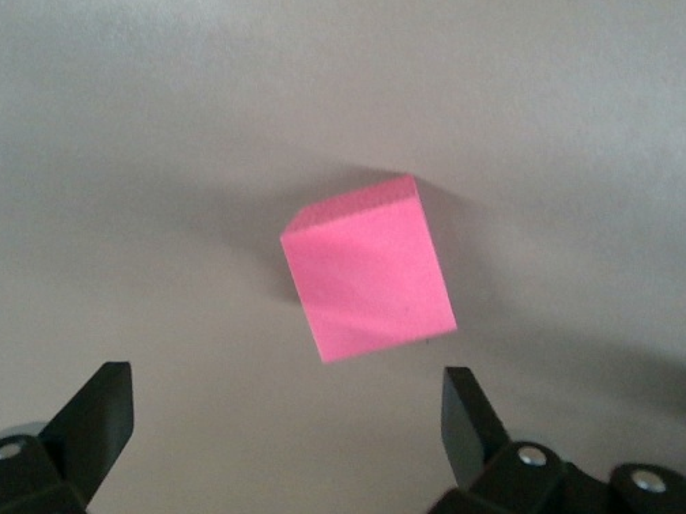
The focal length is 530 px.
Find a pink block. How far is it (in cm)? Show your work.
Position in the image: (358, 248)
Endpoints: (298, 291), (434, 251)
Apparent size = √((434 − 298)² + (291 − 251)²) = 142 px
Real size ≈ 5.9 cm
Depth = focal length × real size / apparent size = 530 × 5.9 / 142 = 22.0 cm
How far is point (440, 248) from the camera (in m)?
0.28
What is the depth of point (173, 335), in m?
0.30
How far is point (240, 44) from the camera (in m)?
0.27
